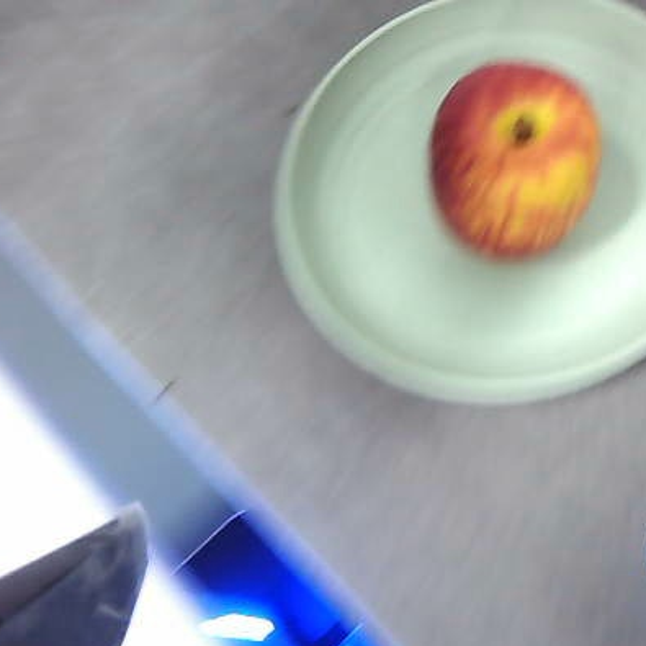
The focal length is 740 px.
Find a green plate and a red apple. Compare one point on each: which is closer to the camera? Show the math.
Green plate: at (358, 280), depth ≈ 34.9 cm
Red apple: at (514, 157), depth ≈ 27.3 cm
Depths: 27.3 < 34.9
Closer to the camera: red apple
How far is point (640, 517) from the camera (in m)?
0.30
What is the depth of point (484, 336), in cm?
32.9
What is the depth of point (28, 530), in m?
0.34
